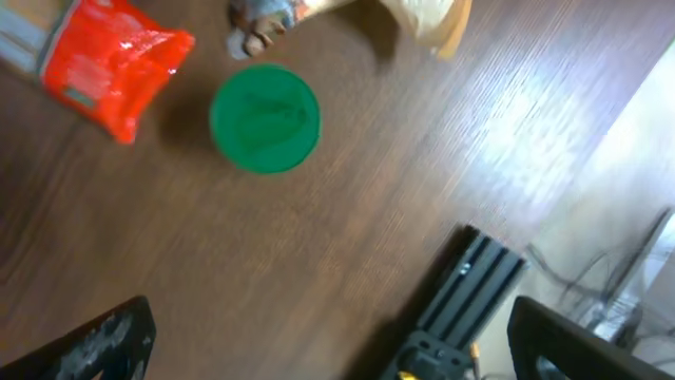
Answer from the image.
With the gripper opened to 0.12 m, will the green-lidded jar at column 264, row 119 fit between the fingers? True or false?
True.
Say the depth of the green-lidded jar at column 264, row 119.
20.5 cm.
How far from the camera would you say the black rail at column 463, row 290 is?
30.5 cm.
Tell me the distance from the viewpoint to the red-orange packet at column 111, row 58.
24.3 cm.
